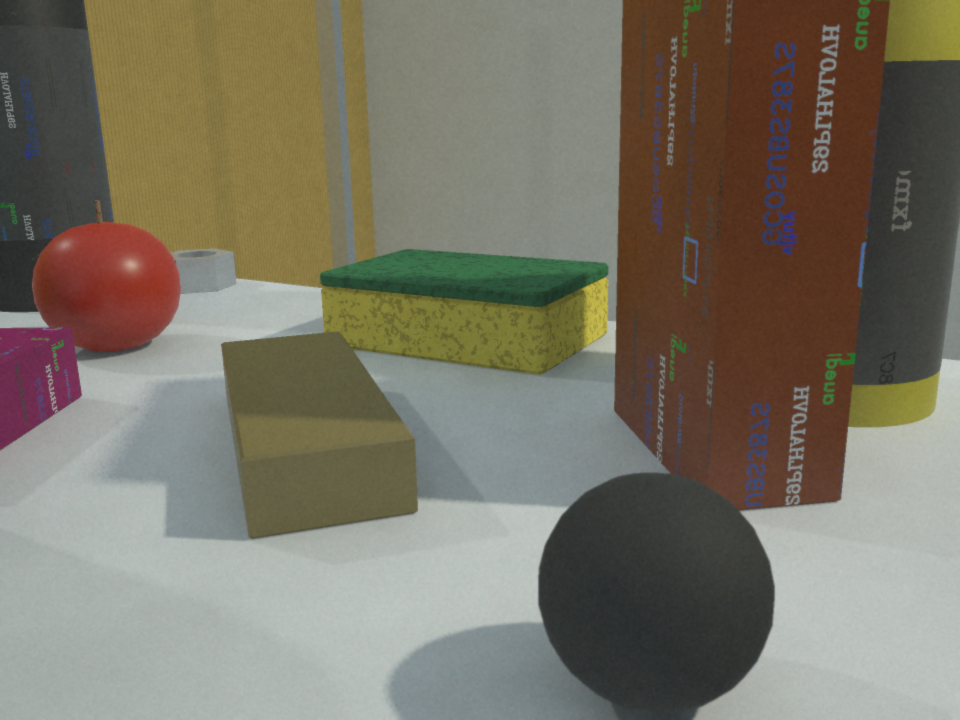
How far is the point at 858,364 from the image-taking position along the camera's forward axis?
0.297 m

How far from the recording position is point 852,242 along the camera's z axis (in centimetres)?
22.8

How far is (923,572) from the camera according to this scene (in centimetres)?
21.2

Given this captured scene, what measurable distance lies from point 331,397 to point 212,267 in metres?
0.300

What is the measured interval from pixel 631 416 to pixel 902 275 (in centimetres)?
9.7

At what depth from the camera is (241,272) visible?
401.3 cm

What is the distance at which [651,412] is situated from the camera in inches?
11.09

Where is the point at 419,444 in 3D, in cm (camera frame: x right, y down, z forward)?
(-2.0, 2.8, 29.7)

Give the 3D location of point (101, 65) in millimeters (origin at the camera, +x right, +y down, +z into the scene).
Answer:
(-1397, -1087, 3329)

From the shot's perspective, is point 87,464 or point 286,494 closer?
point 286,494

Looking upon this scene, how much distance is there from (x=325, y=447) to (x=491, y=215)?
4.096m

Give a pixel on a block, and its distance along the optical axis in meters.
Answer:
[314,436], 0.242 meters

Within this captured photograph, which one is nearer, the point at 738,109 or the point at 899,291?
the point at 738,109

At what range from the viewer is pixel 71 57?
48.7cm

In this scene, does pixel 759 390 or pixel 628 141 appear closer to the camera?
pixel 759 390

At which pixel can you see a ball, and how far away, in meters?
(656, 592), 0.146 meters

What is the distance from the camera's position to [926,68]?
0.890ft

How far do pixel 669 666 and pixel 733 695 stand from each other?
3.2 centimetres

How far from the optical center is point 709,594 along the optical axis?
0.480ft
